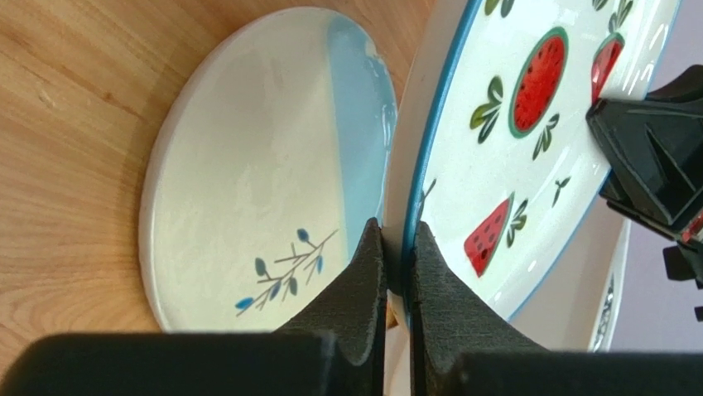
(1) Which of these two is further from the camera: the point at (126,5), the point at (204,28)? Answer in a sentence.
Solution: The point at (204,28) is farther.
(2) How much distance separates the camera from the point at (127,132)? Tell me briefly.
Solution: Roughly 22.4 centimeters from the viewpoint.
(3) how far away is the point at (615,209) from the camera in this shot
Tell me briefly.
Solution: Looks like 30.5 centimeters.
